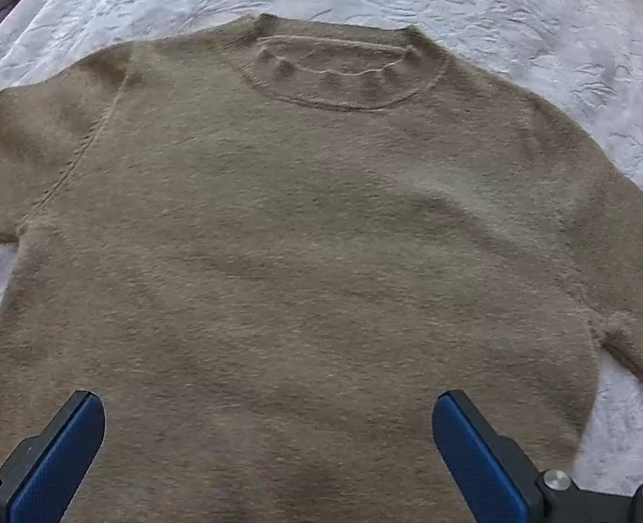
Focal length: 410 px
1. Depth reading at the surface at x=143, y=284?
23 centimeters
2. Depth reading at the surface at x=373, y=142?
26 centimeters
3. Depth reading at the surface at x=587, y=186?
26 centimeters
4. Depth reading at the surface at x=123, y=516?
18 centimeters
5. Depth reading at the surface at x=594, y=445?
21 centimeters
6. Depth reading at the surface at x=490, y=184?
26 centimeters
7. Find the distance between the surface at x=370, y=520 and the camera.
19 centimeters
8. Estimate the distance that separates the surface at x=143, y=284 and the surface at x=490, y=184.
24 centimeters
